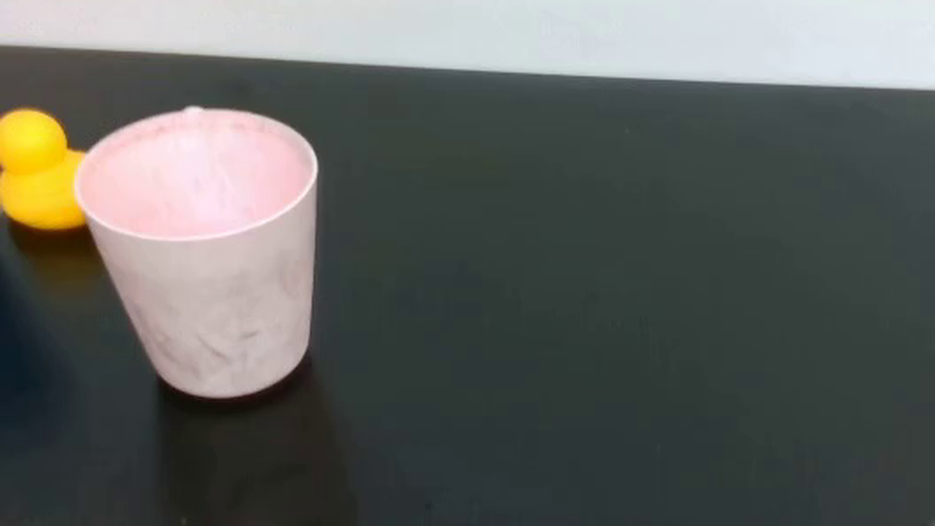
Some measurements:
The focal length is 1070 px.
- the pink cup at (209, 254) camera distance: 37.0 centimetres
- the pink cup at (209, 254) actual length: 11.2 centimetres
